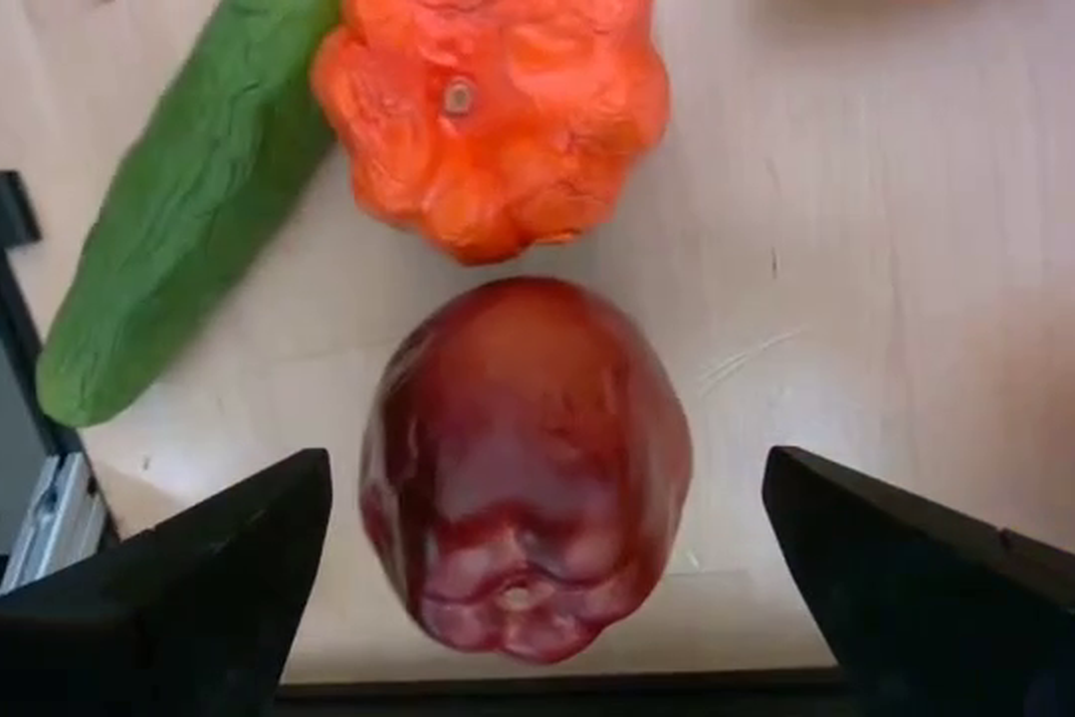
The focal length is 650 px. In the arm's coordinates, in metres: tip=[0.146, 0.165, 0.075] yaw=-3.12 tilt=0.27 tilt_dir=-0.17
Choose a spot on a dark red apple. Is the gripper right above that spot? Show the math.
Dark red apple: at (524, 469)
Where the gripper would land: (546, 471)
Error right in the picture ~ -0.004 m
Error up in the picture ~ 0.001 m
Picture right, in the arm's axes = (cos(yaw), sin(yaw)) = (cos(-3.12), sin(-3.12)) = (-1.000, -0.022)
Picture up, in the arm's axes = (-sin(yaw), cos(yaw)) = (0.022, -1.000)
Move = error right * picture right + error up * picture up = -0.004 * (-1.000, -0.022) + 0.001 * (0.022, -1.000) = (0.004, -0.001) m
Target = tip + move = (0.146, 0.165) + (0.004, -0.001) = (0.150, 0.164) m
Distance to move = sqrt(0.004**2 + (-0.001)**2) = 0.004 m
Lined up (within 0.02 m)? 0.004 < 0.02, so yes
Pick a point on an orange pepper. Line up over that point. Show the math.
Orange pepper: at (492, 110)
Where the gripper would land: (546, 471)
Error right in the picture ~ -0.018 m
Error up in the picture ~ 0.059 m
Picture right, in the arm's axes = (cos(yaw), sin(yaw)) = (cos(-3.12), sin(-3.12)) = (-1.000, -0.022)
Picture up, in the arm's axes = (-sin(yaw), cos(yaw)) = (0.022, -1.000)
Move = error right * picture right + error up * picture up = -0.018 * (-1.000, -0.022) + 0.059 * (0.022, -1.000) = (0.019, -0.059) m
Target = tip + move = (0.146, 0.165) + (0.019, -0.059) = (0.165, 0.106) m
Distance to move = sqrt(0.019**2 + (-0.059)**2) = 0.062 m
Lined up to begin with (within 0.02 m)? 0.062 >= 0.02, so no
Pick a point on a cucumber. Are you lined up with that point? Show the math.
Cucumber: at (172, 220)
Where the gripper would land: (546, 471)
Error right in the picture ~ -0.112 m
Error up in the picture ~ 0.035 m
Picture right, in the arm's axes = (cos(yaw), sin(yaw)) = (cos(-3.12), sin(-3.12)) = (-1.000, -0.022)
Picture up, in the arm's axes = (-sin(yaw), cos(yaw)) = (0.022, -1.000)
Move = error right * picture right + error up * picture up = -0.112 * (-1.000, -0.022) + 0.035 * (0.022, -1.000) = (0.113, -0.033) m
Target = tip + move = (0.146, 0.165) + (0.113, -0.033) = (0.259, 0.132) m
Distance to move = sqrt(0.113**2 + (-0.033)**2) = 0.118 m
Lined up (within 0.02 m)? 0.118 >= 0.02, so no
